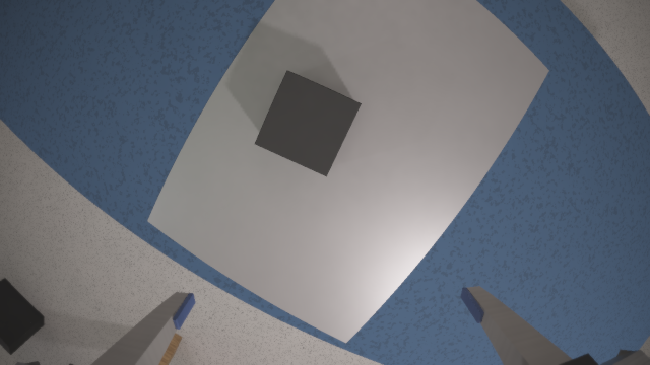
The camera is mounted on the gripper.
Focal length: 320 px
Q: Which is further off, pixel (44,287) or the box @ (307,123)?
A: Pixel (44,287).
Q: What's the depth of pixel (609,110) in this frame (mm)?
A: 312 mm.
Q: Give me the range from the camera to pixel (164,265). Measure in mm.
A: 1284 mm.
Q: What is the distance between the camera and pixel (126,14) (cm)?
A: 29.6 cm.
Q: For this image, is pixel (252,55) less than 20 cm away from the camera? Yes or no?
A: No.
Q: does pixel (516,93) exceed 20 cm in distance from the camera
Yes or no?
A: Yes.
